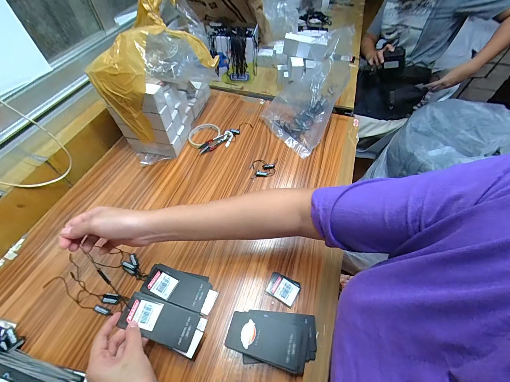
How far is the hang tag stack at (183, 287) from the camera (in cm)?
40.6
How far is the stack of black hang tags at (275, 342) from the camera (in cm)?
36.0
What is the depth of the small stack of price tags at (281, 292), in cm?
40.9
